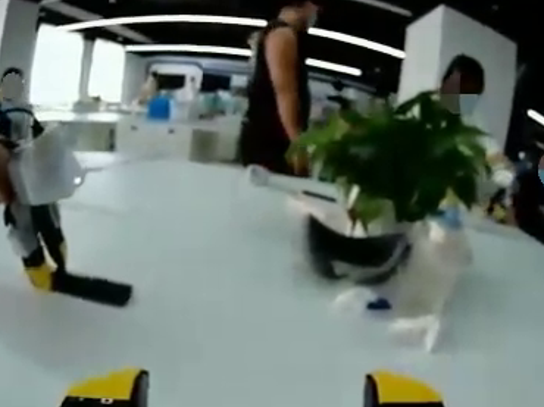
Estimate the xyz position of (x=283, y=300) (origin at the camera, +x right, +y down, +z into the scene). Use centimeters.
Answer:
(1.6, 13.0, 40.3)

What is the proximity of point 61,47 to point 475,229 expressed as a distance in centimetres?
565.2

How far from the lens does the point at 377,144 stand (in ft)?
1.558

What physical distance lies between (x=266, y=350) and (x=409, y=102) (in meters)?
0.460

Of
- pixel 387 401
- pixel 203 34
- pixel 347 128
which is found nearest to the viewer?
pixel 387 401

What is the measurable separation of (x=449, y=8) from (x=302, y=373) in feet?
10.885

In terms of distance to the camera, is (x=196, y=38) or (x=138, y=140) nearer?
(x=138, y=140)

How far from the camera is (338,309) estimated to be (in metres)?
0.404

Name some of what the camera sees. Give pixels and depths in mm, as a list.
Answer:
- potted green plant [393, 162]: 466 mm

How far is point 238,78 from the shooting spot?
4957 millimetres

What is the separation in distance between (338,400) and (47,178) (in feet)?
1.191

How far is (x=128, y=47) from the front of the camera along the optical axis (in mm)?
4776

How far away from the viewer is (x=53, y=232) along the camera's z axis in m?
0.325

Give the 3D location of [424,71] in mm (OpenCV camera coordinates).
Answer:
(1574, -1380, 2725)

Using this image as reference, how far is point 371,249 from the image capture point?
501 mm

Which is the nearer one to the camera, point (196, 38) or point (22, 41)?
point (22, 41)

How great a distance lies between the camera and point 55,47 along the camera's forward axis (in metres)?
3.605

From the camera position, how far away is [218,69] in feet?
16.269
